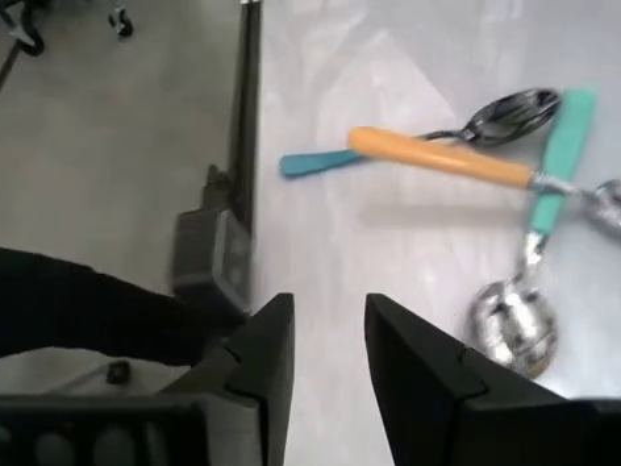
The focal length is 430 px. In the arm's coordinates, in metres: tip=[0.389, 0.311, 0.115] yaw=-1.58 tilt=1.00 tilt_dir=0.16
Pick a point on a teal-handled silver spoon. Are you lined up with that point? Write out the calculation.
Teal-handled silver spoon: at (520, 112)
Spot straight below the gripper: (373, 417)
Error right in the picture ~ 0.107 m
Error up in the picture ~ 0.162 m
Picture right, in the arm's axes = (cos(yaw), sin(yaw)) = (cos(-1.58), sin(-1.58)) = (-0.009, -1.000)
Picture up, in the arm's axes = (-sin(yaw), cos(yaw)) = (1.000, -0.009)
Move = error right * picture right + error up * picture up = 0.107 * (-0.009, -1.000) + 0.162 * (1.000, -0.009) = (0.161, -0.108) m
New position = tip + move = (0.389, 0.311) + (0.161, -0.108) = (0.550, 0.203) m
Length of the move = sqrt(0.161**2 + (-0.108)**2) = 0.194 m
Lined up (within 0.02 m)? 0.194 >= 0.02, so no
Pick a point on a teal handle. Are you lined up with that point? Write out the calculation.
Teal handle: at (304, 163)
Spot straight below the gripper: (373, 417)
Error right in the picture ~ -0.029 m
Error up in the picture ~ 0.164 m
Picture right, in the arm's axes = (cos(yaw), sin(yaw)) = (cos(-1.58), sin(-1.58)) = (-0.009, -1.000)
Picture up, in the arm's axes = (-sin(yaw), cos(yaw)) = (1.000, -0.009)
Move = error right * picture right + error up * picture up = -0.029 * (-0.009, -1.000) + 0.164 * (1.000, -0.009) = (0.164, 0.028) m
New position = tip + move = (0.389, 0.311) + (0.164, 0.028) = (0.553, 0.339) m
Length of the move = sqrt(0.164**2 + 0.028**2) = 0.166 m
Lined up (within 0.02 m)? 0.166 >= 0.02, so no
